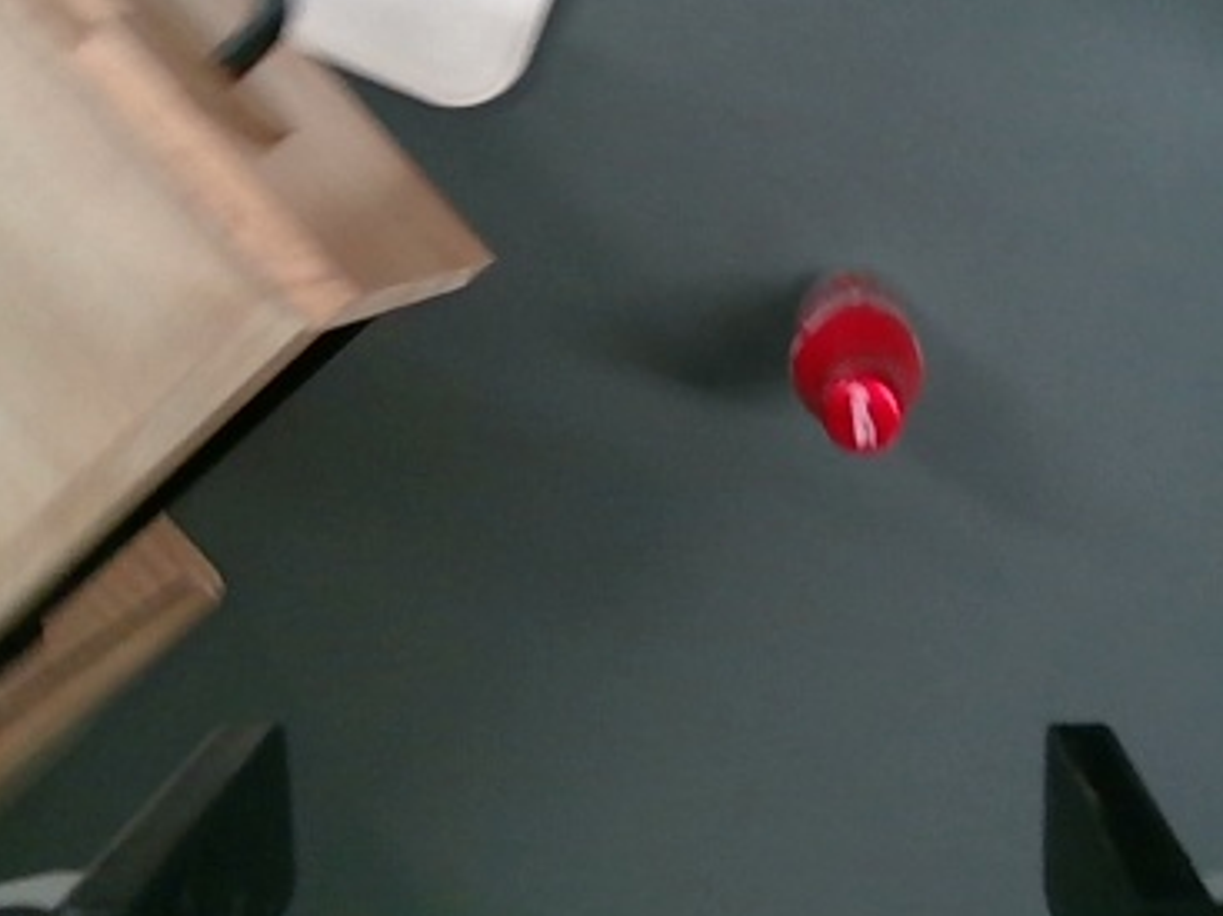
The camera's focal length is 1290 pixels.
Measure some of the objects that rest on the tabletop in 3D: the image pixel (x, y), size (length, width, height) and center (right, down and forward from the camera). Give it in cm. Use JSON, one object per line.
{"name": "red bottle", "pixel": [854, 354], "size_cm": [4.5, 3.9, 18.7], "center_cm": [9.8, -4.8, 51.9]}

